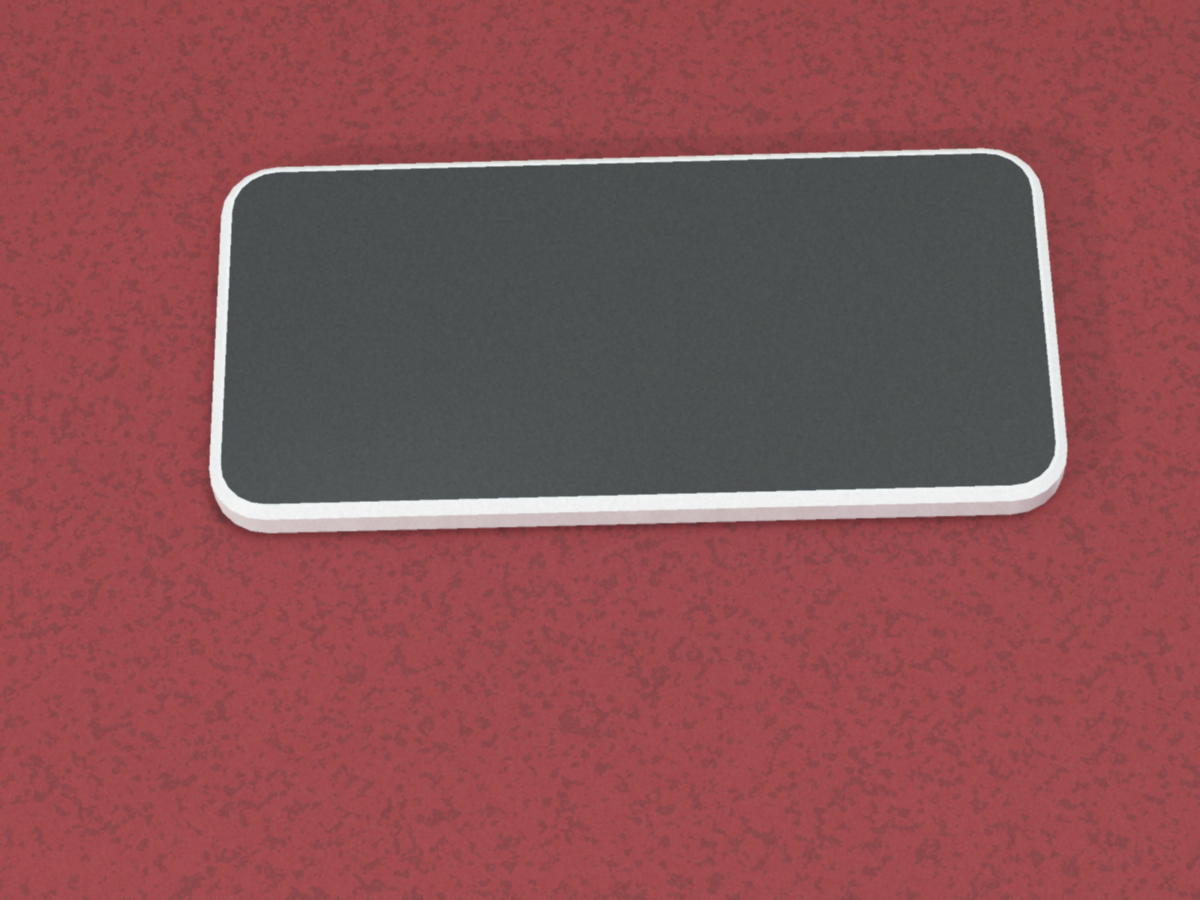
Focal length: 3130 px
### I want to know how far the phone at pixel (x=635, y=342) is from the camera. Give it in meters. Roughly is fine. Answer in JSON.
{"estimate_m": 0.53}

### What is the real-world size of the phone at pixel (x=635, y=342) at its longest? Give it in meters. Roughly is fine. Answer in JSON.
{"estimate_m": 0.14}

